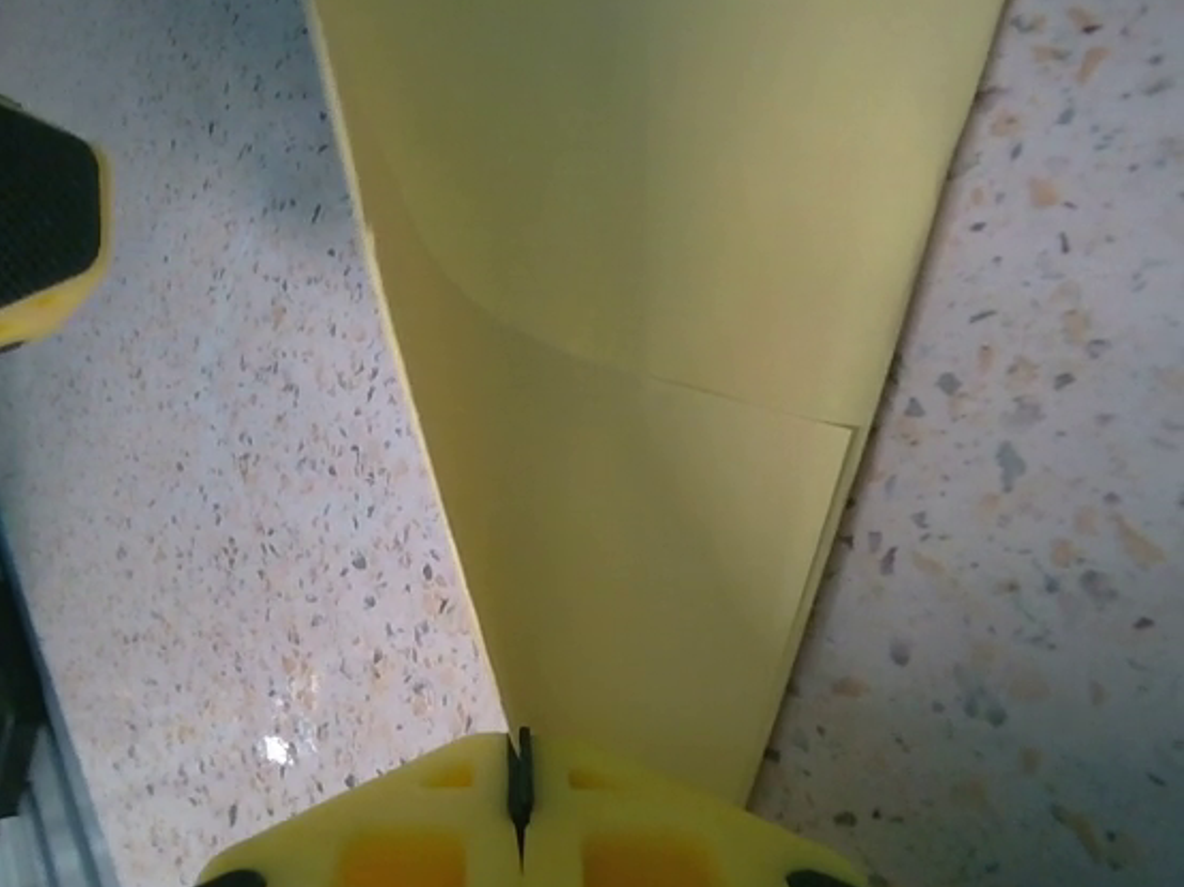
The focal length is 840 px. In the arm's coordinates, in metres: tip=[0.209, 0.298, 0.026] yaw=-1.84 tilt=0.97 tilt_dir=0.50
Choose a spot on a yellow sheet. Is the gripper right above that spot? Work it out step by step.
Yellow sheet: pixel (648, 174)
Where the gripper would land: (633, 759)
Error right in the image ≈ 0.013 m
Error up in the image ≈ 0.072 m
Image right, in the arm's axes = (cos(yaw), sin(yaw)) = (cos(-1.84), sin(-1.84)) = (-0.266, -0.964)
Image up, in the arm's axes = (-sin(yaw), cos(yaw)) = (0.964, -0.266)
Move = error right · image right + error up · image up = 0.013 · (-0.266, -0.964) + 0.072 · (0.964, -0.266) = (0.066, -0.032) m
New position = tip + move = (0.209, 0.298) + (0.066, -0.032) = (0.275, 0.266) m
Distance to move = √(0.066² + (-0.032)²) = 0.073 m
Lined up (within 0.02 m)? 0.073 ≥ 0.02, so no
